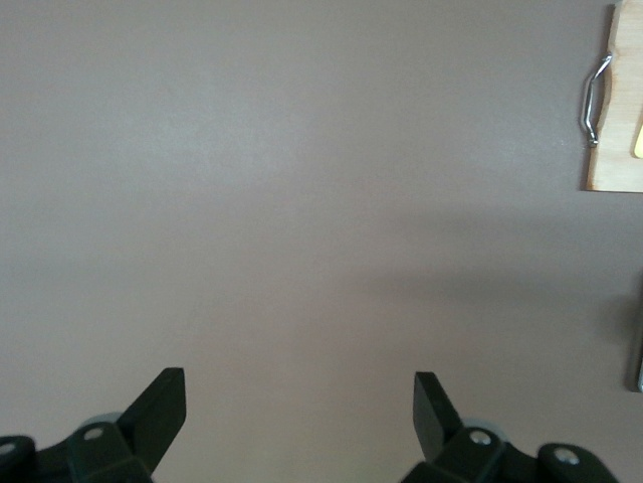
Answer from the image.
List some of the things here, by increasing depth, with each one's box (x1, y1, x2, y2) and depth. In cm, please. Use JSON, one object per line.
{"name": "metal object", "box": [583, 52, 614, 147], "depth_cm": 51.4}
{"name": "wooden tray", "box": [588, 0, 643, 192], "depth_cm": 52.2}

